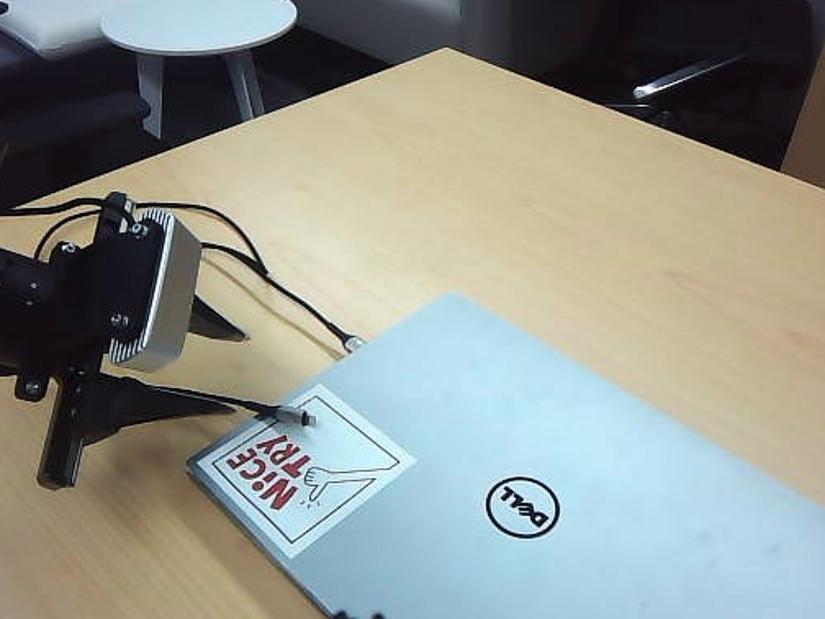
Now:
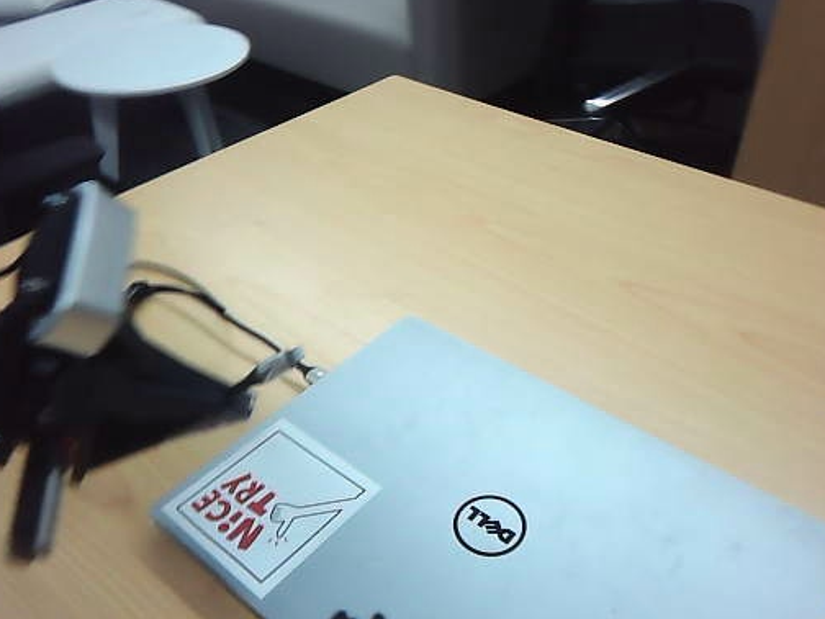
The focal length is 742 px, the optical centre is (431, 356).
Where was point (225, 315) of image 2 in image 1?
[266, 277]
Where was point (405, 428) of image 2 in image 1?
[441, 403]
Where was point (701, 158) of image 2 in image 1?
[752, 150]
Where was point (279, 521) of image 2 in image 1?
[312, 485]
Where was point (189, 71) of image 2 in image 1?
[237, 33]
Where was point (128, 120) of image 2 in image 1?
[171, 78]
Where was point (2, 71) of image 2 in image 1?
[52, 23]
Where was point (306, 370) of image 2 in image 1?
[346, 338]
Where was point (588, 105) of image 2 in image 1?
[637, 92]
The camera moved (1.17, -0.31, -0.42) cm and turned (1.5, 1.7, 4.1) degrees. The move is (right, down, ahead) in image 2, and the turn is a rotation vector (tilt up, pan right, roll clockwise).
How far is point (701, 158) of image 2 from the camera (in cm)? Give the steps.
In image 1: (752, 150)
Lens distortion: small
With the camera's turn undone = (752, 150) rotated by (-1.5, -1.7, -4.1) degrees = (710, 152)
Parallax in x = 710 − 701 = 9 px, too small to triangulate
Depth by eye ≈ 210.3 cm
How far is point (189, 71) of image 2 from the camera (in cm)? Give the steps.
In image 1: (237, 33)
Lens distortion: small
With the camera's turn undone = (237, 33) rotated by (-1.5, -1.7, -4.1) degrees = (194, 69)
Parallax in x = 194 − 189 = 5 px, too small to triangulate
Depth by eye ≈ 190.4 cm
